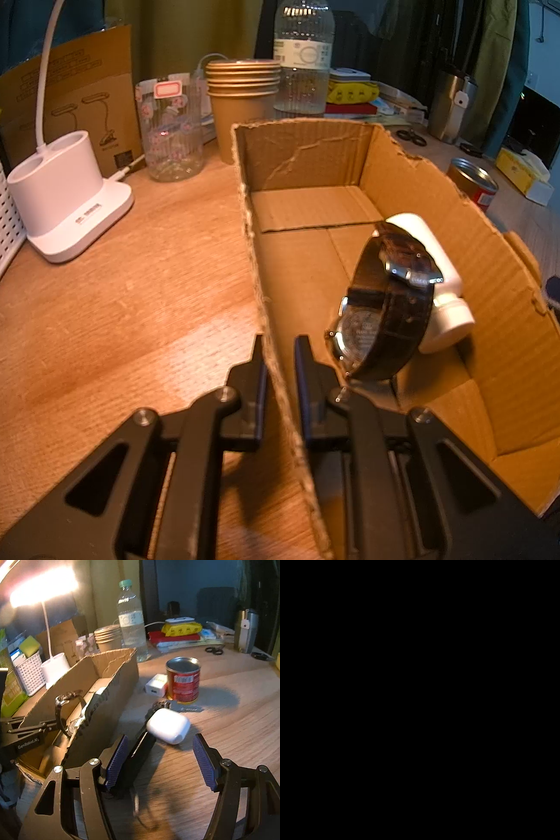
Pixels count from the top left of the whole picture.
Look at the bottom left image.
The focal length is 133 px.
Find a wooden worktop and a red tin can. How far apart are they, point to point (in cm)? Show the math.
Wooden worktop: pixel (248, 721), depth ≈ 17.5 cm
Red tin can: pixel (183, 680), depth ≈ 18.7 cm
Offset in the image plane ≈ 12.4 cm
Depth offset = 18.7 − 17.5 = 1.2 cm
Distance = √(offset in the image plane² + depth offset²) = √(12.4² + 1.2²) = 12.5 cm
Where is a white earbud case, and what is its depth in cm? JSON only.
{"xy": [168, 726], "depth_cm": 16.2}
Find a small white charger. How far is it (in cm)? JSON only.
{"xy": [156, 688], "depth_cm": 22.8}
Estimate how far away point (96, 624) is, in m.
0.41
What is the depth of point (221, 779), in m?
0.06
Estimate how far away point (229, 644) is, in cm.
43.3
